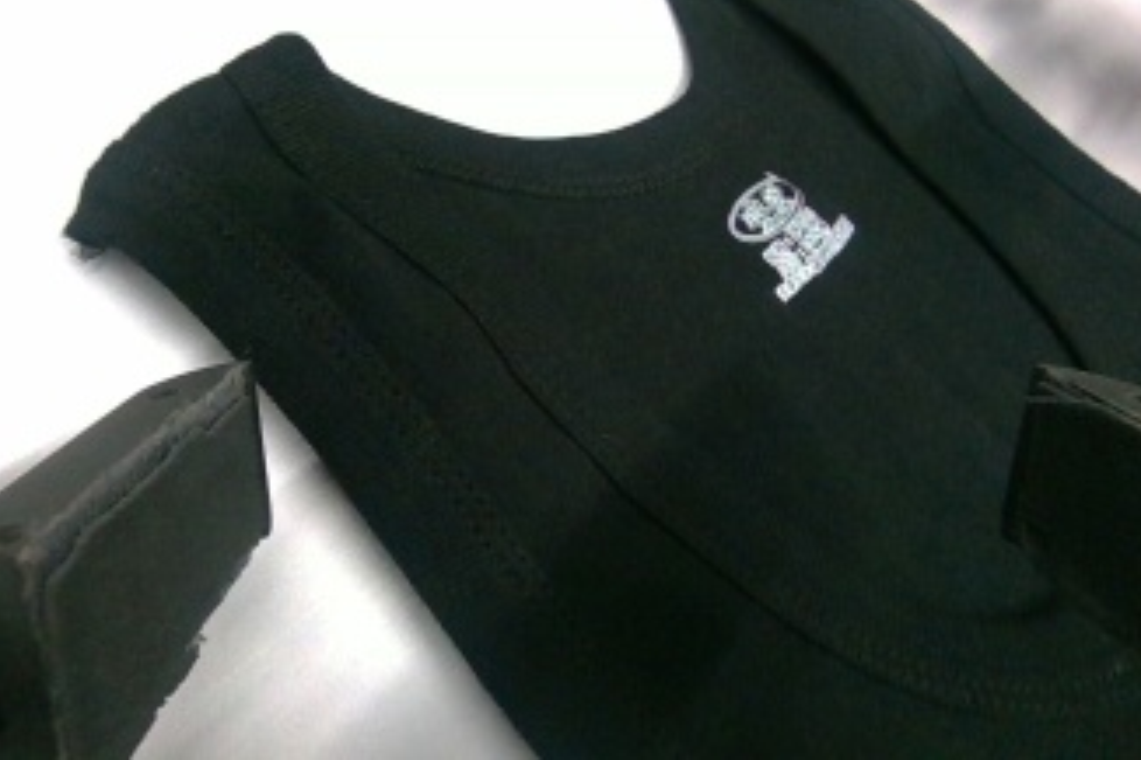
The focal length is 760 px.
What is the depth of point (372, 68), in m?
0.154
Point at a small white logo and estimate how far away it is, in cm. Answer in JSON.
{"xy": [771, 218], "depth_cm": 16.4}
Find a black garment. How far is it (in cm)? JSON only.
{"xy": [666, 464], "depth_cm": 12.8}
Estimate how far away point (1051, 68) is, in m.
0.239
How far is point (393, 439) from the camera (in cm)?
11.5
